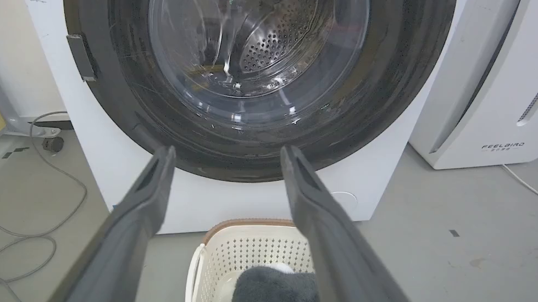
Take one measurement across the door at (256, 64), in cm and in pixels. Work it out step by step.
Real size ≈ 47.1 cm
Edges: (90, 64), (434, 64)
Size in the image = 434 - 90 = 344 px
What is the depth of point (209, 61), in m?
0.437
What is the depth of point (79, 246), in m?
0.652
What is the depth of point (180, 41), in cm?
40.6
